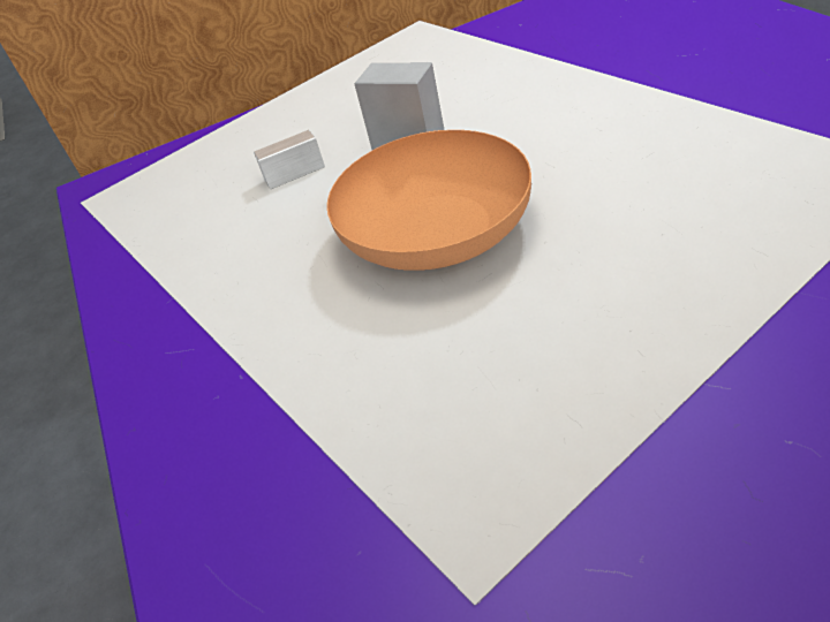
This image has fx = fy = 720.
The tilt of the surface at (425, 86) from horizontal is 90°.
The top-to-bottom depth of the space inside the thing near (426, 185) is 0.04 metres.
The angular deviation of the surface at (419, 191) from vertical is 65°.
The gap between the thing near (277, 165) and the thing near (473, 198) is 0.08 metres.
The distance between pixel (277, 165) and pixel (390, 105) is 0.12 metres.
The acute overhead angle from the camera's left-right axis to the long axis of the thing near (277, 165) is 25°.
